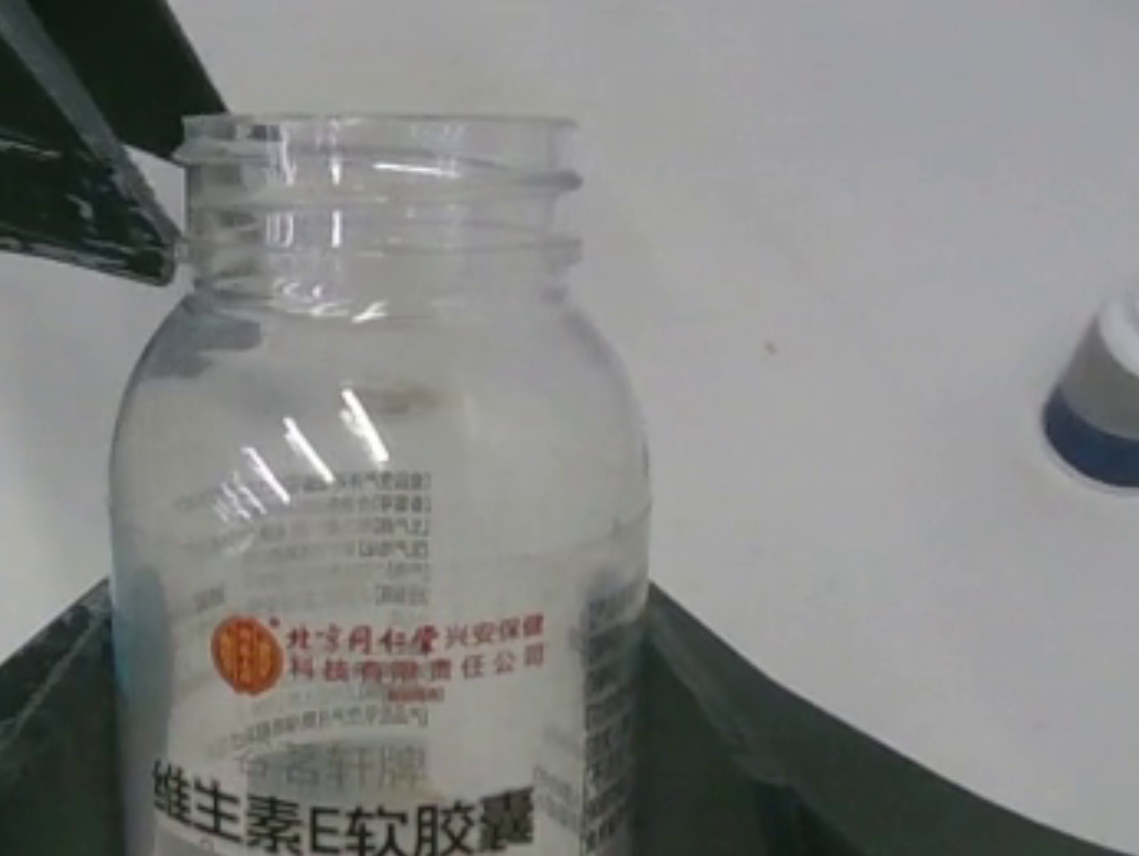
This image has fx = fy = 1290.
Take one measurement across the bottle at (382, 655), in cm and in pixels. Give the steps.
True size ≈ 4.7 cm
Opposite edges: (120, 655), (636, 655)
Size in pixels = 636 - 120 = 516 px
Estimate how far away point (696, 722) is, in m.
0.101
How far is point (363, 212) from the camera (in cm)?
10.4
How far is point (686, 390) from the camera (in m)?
0.497
